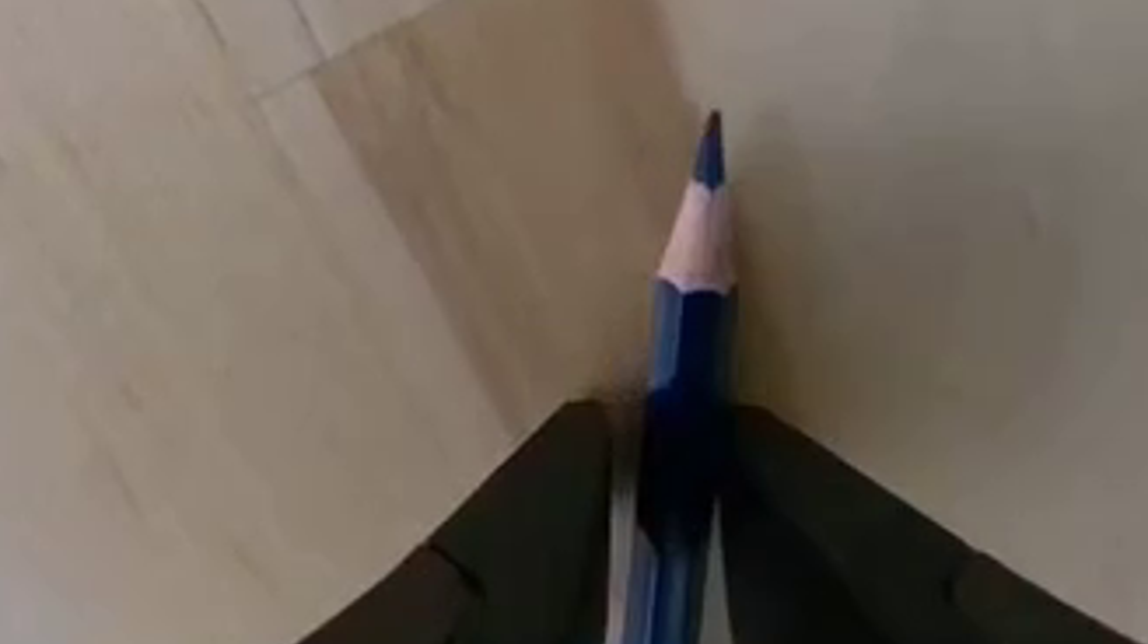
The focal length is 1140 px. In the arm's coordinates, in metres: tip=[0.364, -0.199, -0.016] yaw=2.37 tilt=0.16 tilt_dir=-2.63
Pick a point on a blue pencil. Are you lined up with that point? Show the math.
Blue pencil: pixel (673, 383)
Going straight down, the gripper lands at: (682, 462)
Error right in the picture: about -0.001 m
Error up in the picture: about 0.011 m
Picture right, in the arm's axes = (cos(yaw), sin(yaw)) = (cos(2.37), sin(2.37)) = (-0.717, 0.697)
Picture up, in the arm's axes = (-sin(yaw), cos(yaw)) = (-0.697, -0.717)
Move = error right * picture right + error up * picture up = -0.001 * (-0.717, 0.697) + 0.011 * (-0.697, -0.717) = (-0.007, -0.009) m
New position = tip + move = (0.364, -0.199) + (-0.007, -0.009) = (0.357, -0.208) m
Distance to move = sqrt((-0.007)^2 + (-0.009)^2) = 0.011 m
Lined up (within 0.02 m)? 0.011 < 0.02, so yes
